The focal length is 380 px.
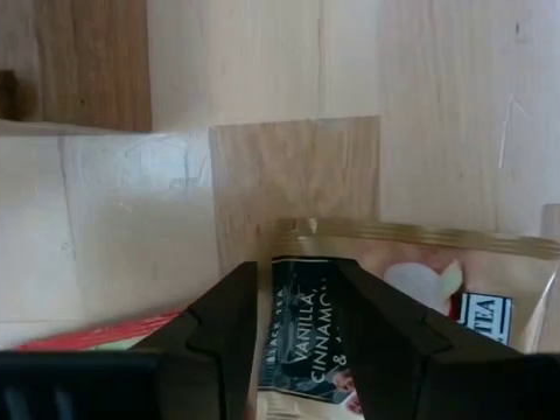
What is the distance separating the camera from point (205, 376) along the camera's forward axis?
0.160ft

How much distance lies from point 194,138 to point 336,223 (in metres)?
0.04

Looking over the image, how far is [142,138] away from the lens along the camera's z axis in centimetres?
8.8

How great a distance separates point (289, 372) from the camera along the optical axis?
0.323ft

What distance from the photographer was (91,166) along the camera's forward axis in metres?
0.09

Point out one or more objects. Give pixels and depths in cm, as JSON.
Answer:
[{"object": "pale sachet", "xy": [420, 280], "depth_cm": 9.4}, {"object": "red sachet", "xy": [95, 338], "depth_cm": 9.7}]

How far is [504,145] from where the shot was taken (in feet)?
0.28

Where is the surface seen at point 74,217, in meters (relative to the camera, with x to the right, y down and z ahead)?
(-0.051, 0.002, 0.091)

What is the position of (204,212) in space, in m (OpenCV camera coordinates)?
(-0.018, 0.001, 0.090)

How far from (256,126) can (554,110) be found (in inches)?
2.60

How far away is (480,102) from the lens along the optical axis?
0.279 feet

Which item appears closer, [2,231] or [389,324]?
[389,324]

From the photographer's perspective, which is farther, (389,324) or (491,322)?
(491,322)

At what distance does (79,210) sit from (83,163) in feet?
0.04

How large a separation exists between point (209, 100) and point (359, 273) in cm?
5.4

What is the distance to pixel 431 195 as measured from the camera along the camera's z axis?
8.9 centimetres

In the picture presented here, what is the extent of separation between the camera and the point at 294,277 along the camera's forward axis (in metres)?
0.09
